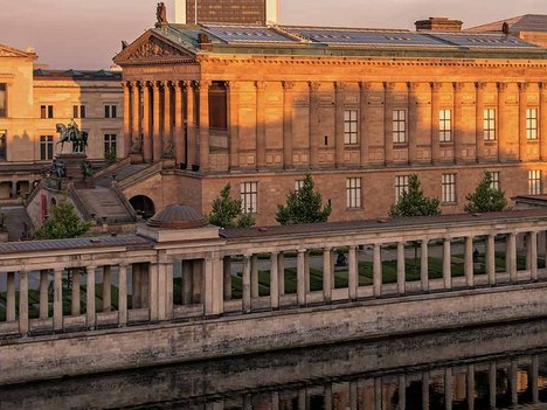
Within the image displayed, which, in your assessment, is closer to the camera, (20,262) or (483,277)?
(20,262)

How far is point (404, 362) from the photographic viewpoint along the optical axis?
6794 centimetres

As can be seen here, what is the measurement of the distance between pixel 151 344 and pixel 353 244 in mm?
13805

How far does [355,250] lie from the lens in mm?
72673

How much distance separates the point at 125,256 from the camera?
2600 inches

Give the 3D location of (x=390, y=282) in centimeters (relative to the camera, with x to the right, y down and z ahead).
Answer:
(730, 481, 7638)

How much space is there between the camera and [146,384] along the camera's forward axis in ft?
208

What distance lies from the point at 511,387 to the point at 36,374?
79.8ft

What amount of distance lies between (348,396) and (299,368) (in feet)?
17.7

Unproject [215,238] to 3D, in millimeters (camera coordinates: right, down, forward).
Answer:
(-3164, 1865, 68227)

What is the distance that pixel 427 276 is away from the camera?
245 feet

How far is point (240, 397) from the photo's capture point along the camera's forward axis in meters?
61.5

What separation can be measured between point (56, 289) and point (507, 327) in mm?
28469

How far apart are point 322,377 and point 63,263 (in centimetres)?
1470

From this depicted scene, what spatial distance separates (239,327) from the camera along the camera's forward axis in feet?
224

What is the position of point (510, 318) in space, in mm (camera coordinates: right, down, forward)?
(14911, 7163, 76856)

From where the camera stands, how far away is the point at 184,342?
67.0 m

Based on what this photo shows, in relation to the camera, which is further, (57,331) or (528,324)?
(528,324)

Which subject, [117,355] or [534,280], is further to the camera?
[534,280]

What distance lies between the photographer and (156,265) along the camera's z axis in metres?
66.6

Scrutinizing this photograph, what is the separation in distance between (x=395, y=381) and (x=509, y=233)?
1830 cm
